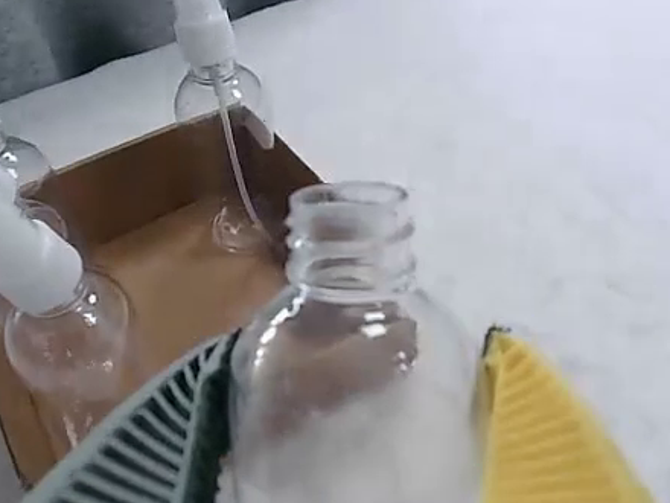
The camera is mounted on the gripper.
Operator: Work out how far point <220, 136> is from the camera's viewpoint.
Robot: Point <220, 136> sits about 12.7 inches away.
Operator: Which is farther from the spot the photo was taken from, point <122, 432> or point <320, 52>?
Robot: Point <320, 52>, by depth.
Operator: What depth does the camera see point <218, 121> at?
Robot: It's roughly 12.4 inches from the lens.
